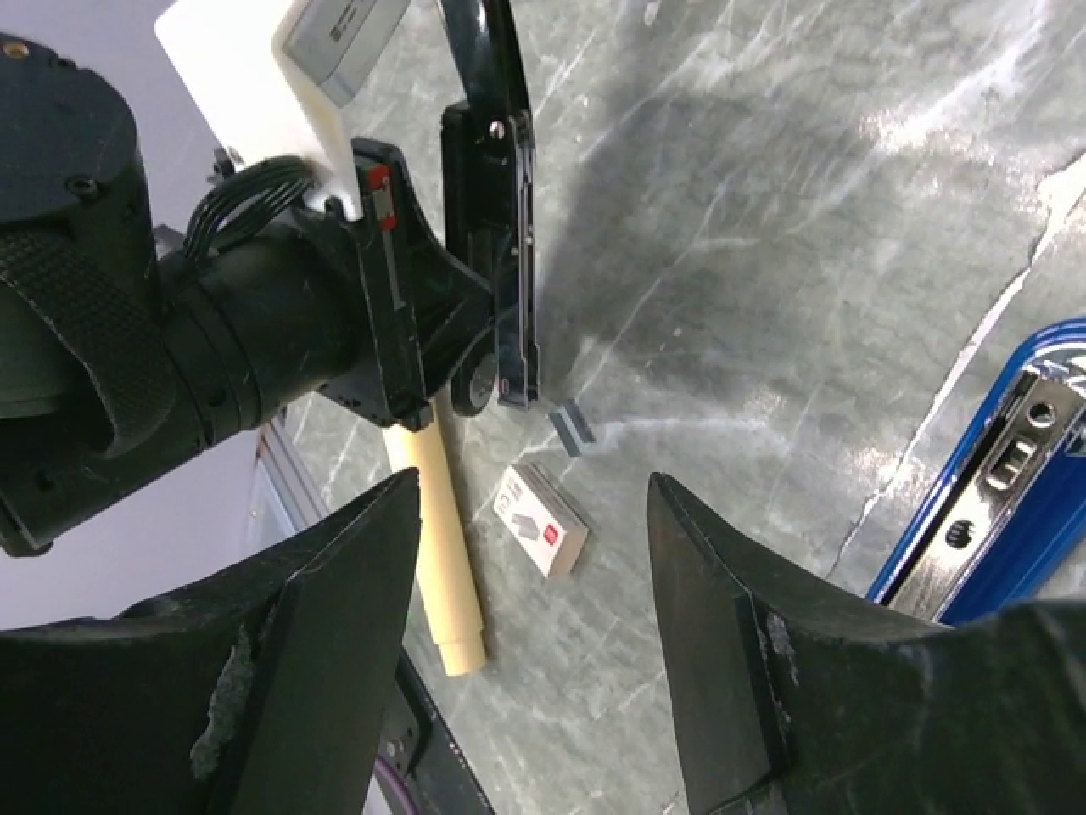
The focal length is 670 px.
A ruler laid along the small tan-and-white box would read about 5.9 cm.
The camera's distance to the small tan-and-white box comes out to 32.7 cm.
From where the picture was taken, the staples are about 33.2 cm away.
